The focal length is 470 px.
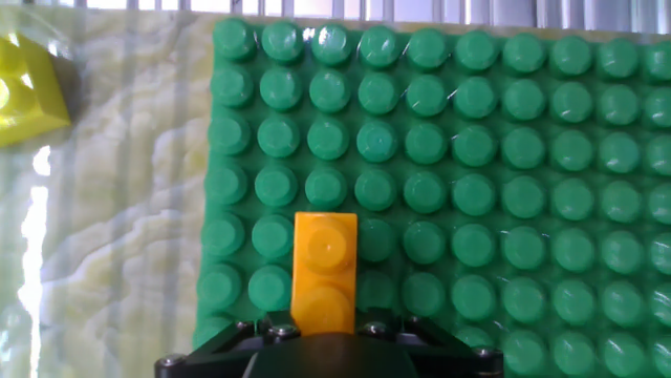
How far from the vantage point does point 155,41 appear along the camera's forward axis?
365mm

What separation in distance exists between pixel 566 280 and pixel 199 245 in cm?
25.1

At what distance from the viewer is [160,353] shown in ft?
1.131

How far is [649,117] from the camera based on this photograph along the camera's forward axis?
308 millimetres

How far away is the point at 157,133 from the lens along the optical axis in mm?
358

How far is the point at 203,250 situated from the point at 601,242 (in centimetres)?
25.1

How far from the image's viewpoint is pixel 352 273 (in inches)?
9.32

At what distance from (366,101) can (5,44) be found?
238 mm

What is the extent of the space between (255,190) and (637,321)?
0.820 feet

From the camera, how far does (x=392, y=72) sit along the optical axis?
0.314m

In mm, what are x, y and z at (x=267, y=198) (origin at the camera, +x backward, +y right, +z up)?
(-293, -44, -9)

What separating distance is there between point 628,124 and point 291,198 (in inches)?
8.77

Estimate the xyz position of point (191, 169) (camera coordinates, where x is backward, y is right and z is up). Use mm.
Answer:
(-357, -111, 11)

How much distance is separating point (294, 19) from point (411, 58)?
114 millimetres

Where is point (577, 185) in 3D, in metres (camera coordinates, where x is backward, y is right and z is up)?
(-0.299, 0.150, 0.000)

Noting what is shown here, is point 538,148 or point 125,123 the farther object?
point 125,123

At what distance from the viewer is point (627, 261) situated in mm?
295

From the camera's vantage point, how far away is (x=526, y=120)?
12.06 inches

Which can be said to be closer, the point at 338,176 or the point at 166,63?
the point at 338,176

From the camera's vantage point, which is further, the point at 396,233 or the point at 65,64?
the point at 65,64

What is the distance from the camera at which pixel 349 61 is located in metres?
0.314
